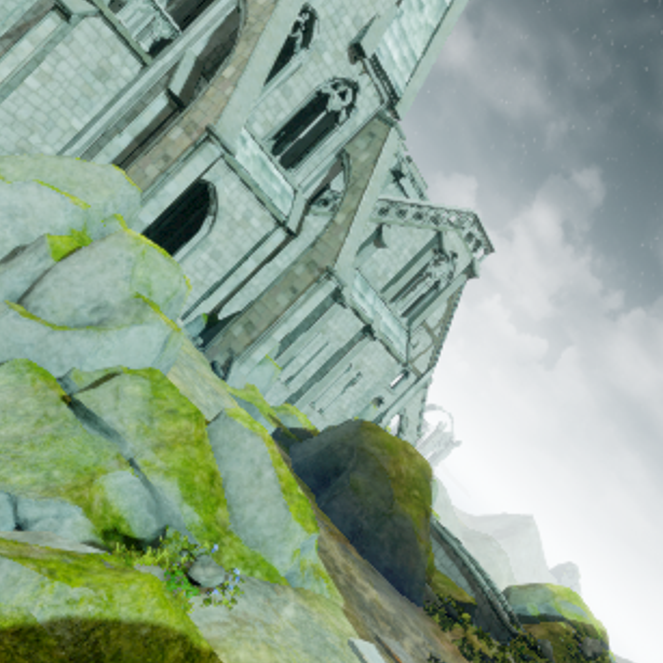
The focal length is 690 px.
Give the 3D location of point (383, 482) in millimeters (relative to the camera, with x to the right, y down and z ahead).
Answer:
(1760, 5025, 22138)

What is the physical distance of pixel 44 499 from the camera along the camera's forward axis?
41.4ft

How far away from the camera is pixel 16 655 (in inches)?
133

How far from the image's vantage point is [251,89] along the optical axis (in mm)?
22073

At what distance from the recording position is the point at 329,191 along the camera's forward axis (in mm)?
31024

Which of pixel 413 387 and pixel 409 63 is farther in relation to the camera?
pixel 413 387

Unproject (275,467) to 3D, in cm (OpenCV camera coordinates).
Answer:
(-112, 293, 1452)

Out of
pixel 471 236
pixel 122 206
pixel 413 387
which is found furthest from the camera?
pixel 413 387

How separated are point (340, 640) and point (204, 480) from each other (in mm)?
4168

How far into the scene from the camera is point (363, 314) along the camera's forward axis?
34381 mm

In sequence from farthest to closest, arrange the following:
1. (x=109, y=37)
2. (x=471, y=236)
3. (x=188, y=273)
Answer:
1. (x=471, y=236)
2. (x=188, y=273)
3. (x=109, y=37)

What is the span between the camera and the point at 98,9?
2302 cm

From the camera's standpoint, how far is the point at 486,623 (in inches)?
1281

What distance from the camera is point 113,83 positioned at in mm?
24382

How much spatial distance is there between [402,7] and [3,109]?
14935 mm

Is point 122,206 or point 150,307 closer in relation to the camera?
point 150,307

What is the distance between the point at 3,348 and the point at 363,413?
25.6 m

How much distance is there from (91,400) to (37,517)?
2.64m

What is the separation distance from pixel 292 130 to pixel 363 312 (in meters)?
8.74

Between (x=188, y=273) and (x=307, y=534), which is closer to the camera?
(x=307, y=534)

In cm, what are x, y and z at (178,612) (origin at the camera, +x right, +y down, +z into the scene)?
(-90, 168, 406)

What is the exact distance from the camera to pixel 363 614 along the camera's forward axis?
52.0ft

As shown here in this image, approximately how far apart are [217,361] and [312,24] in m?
12.5
